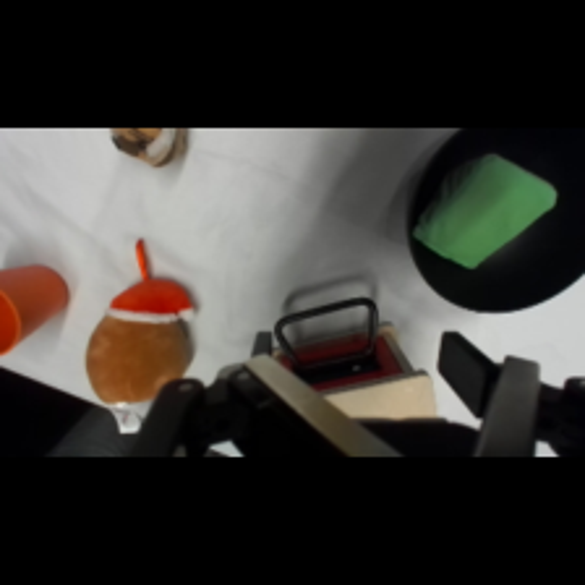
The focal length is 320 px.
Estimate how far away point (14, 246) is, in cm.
34.1
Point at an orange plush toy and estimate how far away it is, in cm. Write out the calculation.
Location: (142, 343)
Edges: (115, 403), (173, 284)
Apparent size = √((173 - 115)² + (403 - 284)²) = 132 px
Physical size ≈ 13.4 cm
Depth = focal length × physical size / apparent size = 320 × 13.4 / 132 = 32.5 cm
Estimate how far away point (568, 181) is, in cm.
29.1
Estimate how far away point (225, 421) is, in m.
0.105
